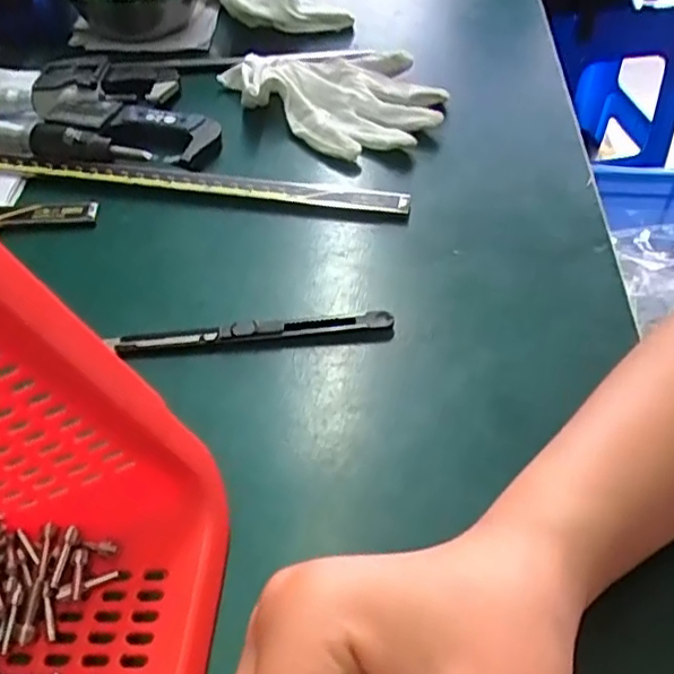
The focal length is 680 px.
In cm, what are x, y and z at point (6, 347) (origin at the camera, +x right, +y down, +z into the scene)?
(-9.8, 0.3, 20.0)

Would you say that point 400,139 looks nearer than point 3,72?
Yes

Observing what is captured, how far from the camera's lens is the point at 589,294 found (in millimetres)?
356

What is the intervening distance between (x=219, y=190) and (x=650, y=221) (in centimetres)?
53.7

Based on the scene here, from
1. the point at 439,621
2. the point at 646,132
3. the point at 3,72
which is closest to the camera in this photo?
the point at 439,621

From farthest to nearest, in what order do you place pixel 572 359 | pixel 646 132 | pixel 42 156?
pixel 646 132 → pixel 42 156 → pixel 572 359

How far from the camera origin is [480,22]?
20.44 inches

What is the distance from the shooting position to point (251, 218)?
0.397m

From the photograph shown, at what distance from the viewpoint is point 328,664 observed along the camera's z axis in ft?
0.476

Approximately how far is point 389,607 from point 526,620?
3.5cm

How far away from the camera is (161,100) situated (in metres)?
0.453

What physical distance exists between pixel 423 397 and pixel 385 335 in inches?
1.53

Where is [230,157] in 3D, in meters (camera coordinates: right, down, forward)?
(-0.073, -0.122, 0.461)

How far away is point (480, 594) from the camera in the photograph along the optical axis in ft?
0.546

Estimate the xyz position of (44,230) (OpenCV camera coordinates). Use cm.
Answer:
(-16.8, -6.1, 38.9)

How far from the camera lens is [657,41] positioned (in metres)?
1.107

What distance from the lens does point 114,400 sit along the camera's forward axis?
0.737 feet

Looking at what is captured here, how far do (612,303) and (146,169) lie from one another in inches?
10.95

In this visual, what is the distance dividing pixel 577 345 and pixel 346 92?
0.764ft

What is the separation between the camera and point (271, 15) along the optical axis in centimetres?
49.0

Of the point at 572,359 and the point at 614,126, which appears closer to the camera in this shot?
the point at 572,359

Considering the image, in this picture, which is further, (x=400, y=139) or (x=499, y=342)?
(x=400, y=139)

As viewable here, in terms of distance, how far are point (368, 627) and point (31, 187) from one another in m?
0.357
